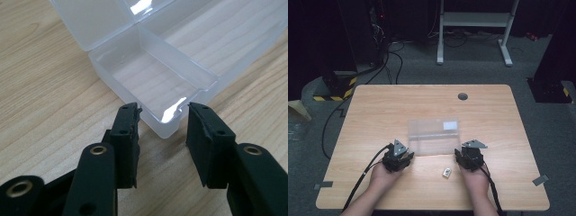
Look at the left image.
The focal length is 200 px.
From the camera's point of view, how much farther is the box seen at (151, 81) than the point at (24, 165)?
About 0.024 meters.

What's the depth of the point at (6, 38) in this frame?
About 0.172 meters.

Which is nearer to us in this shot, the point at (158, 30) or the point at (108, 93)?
The point at (108, 93).

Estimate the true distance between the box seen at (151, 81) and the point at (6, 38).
About 0.140 meters.

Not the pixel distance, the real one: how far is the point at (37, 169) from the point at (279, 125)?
About 0.139 meters.

